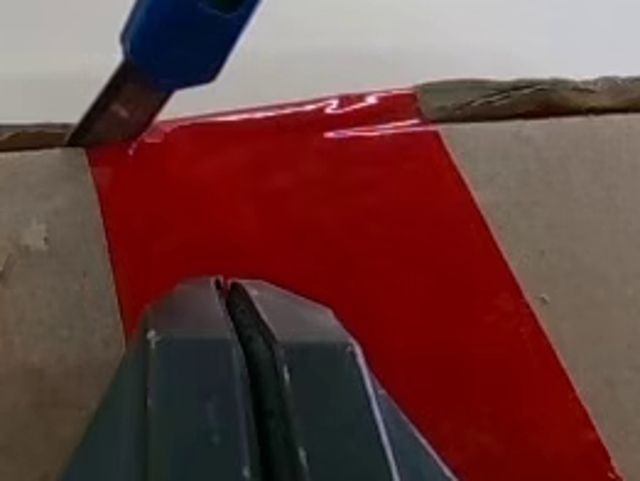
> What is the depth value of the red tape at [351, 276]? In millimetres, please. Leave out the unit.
115
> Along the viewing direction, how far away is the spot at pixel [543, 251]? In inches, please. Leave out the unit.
4.9
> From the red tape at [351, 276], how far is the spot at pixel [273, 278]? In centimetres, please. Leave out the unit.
0.9
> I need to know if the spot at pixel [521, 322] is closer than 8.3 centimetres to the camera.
No
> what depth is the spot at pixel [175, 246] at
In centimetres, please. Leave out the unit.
11.1
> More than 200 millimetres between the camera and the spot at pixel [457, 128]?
No
